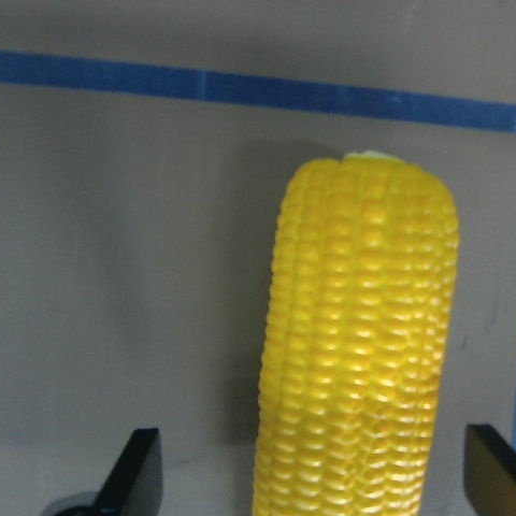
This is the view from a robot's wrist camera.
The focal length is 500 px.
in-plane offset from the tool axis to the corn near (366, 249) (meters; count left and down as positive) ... (-0.01, -0.06)
